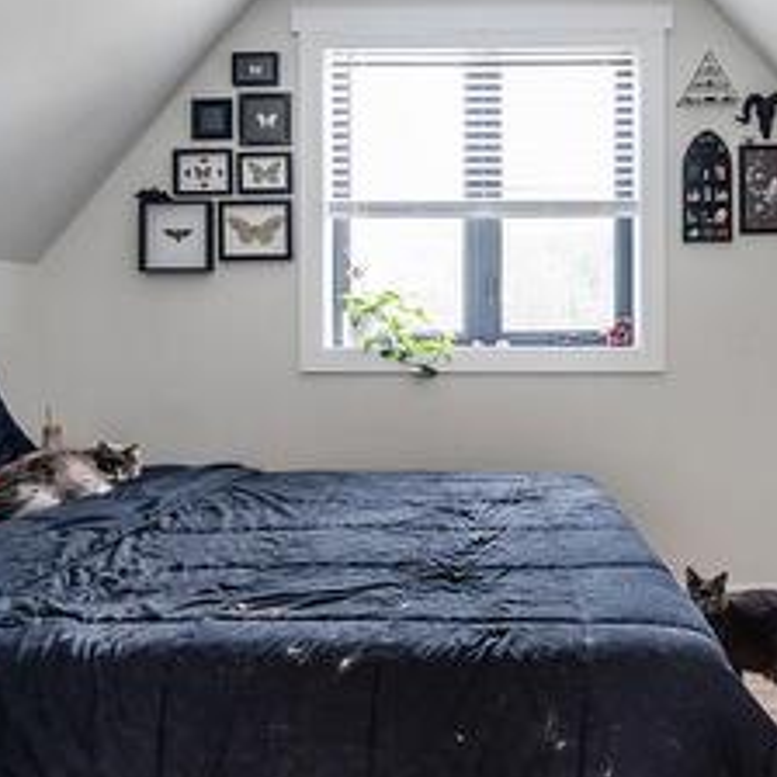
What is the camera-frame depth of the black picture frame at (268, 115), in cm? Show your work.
Opposite edges: (237, 118), (293, 118)
Actual size parallel to the image plane ≈ 23.2 cm
Size in pixels = 293 - 237 = 56 px
Focal length ≈ 790 px
Distance = focal length × actual size / size in pixels = 790 × 23.2 / 56 = 327.3 cm
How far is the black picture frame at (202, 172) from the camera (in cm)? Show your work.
Opposite edges: (172, 172), (233, 172)
Actual size parallel to the image plane ≈ 25.9 cm
Size in pixels = 233 - 172 = 61 px
Distance = focal length × actual size / size in pixels = 790 × 25.9 / 61 = 335.4 cm
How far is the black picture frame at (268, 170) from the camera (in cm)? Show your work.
Opposite edges: (236, 173), (293, 173)
Actual size parallel to the image plane ≈ 24.1 cm
Size in pixels = 293 - 236 = 57 px
Distance = focal length × actual size / size in pixels = 790 × 24.1 / 57 = 334.0 cm
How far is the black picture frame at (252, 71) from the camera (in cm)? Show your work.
Opposite edges: (230, 69), (280, 69)
Actual size parallel to the image plane ≈ 21.0 cm
Size in pixels = 280 - 230 = 50 px
Distance = focal length × actual size / size in pixels = 790 × 21.0 / 50 = 331.8 cm
